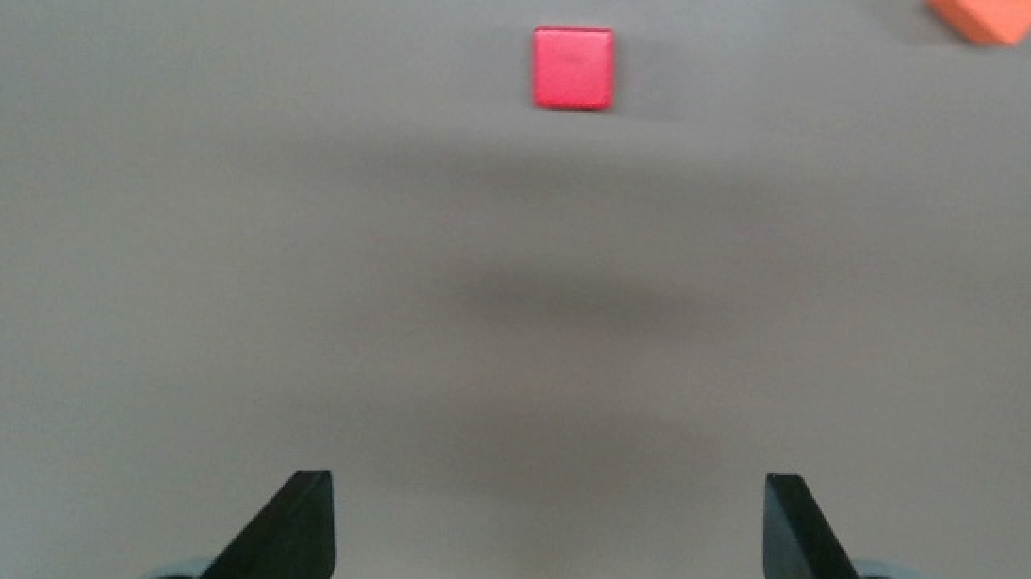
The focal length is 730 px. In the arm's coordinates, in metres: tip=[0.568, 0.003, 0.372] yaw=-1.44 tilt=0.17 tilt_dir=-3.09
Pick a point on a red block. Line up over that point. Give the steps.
Red block: pixel (573, 55)
Going straight down, the gripper lands at: (589, 165)
Gap right in the image: about -0.008 m
Gap up in the image: about 0.080 m
Image right, in the arm's axes = (cos(yaw), sin(yaw)) = (cos(-1.44), sin(-1.44)) = (0.130, -0.991)
Image up, in the arm's axes = (-sin(yaw), cos(yaw)) = (0.991, 0.130)
Move = gap right * image right + gap up * image up = -0.008 * (0.130, -0.991) + 0.080 * (0.991, 0.130) = (0.078, 0.018) m
Goal = tip + move = (0.568, 0.003) + (0.078, 0.018) = (0.646, 0.021) m
Length of the move = sqrt(0.078^2 + 0.018^2) = 0.080 m
Lined up before moving (within 0.02 m)? 0.080 >= 0.02, so no
